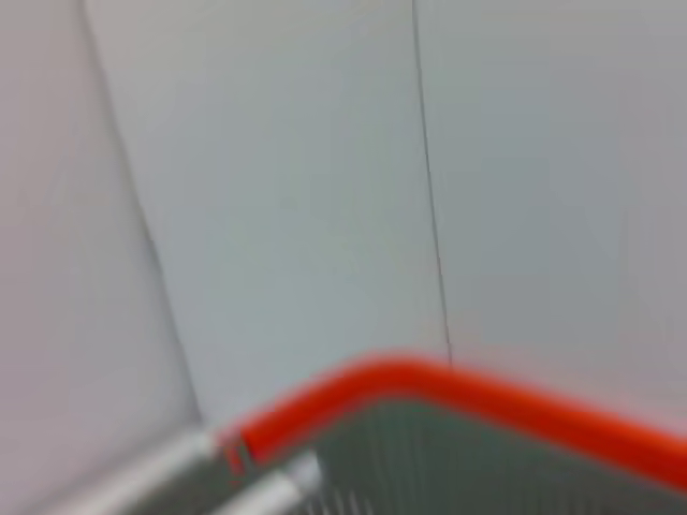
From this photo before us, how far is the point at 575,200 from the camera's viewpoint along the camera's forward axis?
0.329 metres

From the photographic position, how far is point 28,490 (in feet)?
2.209

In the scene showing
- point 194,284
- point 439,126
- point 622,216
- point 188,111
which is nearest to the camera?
point 622,216

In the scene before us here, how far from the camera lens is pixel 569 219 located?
0.336 meters

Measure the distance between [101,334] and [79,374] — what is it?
47mm

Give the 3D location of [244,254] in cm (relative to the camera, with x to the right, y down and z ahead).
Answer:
(-9.6, -0.4, 59.1)

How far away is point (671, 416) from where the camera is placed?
13.14 inches

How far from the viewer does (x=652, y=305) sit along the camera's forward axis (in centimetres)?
32.0

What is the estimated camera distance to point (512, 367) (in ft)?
1.315

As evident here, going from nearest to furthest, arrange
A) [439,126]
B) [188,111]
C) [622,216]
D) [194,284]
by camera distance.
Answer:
[622,216], [439,126], [188,111], [194,284]

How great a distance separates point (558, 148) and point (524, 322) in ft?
0.353

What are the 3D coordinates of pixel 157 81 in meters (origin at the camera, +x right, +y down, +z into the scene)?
(-0.173, -0.160, 0.586)

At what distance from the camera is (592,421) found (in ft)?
1.176

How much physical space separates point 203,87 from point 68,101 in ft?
0.593

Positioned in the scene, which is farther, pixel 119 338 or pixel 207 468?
pixel 119 338

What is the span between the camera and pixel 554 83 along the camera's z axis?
31.5 centimetres

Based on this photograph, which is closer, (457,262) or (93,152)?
(457,262)

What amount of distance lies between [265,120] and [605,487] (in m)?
0.338

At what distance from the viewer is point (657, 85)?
28.1cm

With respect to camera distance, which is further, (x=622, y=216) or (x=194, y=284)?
(x=194, y=284)

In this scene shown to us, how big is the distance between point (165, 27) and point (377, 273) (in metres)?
0.279

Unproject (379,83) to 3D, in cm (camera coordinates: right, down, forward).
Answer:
(1.8, -10.8, 40.0)

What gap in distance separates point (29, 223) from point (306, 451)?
0.390 meters
